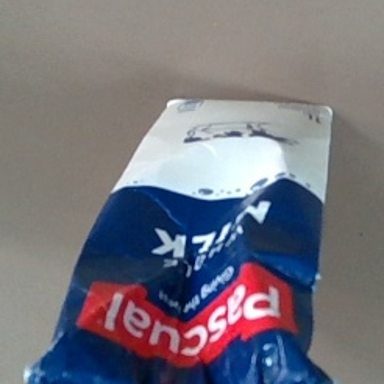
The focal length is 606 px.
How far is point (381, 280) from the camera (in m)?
0.30
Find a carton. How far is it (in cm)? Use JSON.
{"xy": [210, 287], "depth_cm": 13.6}
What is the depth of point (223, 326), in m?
0.12
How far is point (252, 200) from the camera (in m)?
0.16
